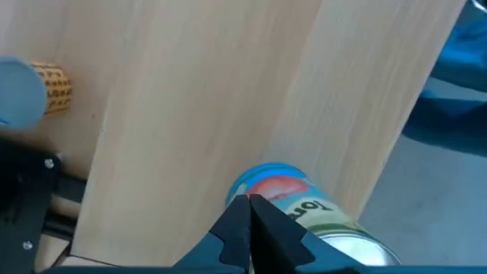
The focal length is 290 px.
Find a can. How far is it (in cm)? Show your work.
Location: (21, 89)
Edge pixels: (16, 128), (26, 62)
Span in the image = sqrt((26 - 16)**2 + (128 - 62)**2) = 67 px
Physical span ~ 6.2 cm
Distance from the camera = focal length * physical span / span in the image = 290 * 6.2 / 67 = 26.8 cm
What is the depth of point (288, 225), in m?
0.077
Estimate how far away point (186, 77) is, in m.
0.184
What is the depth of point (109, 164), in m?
0.196
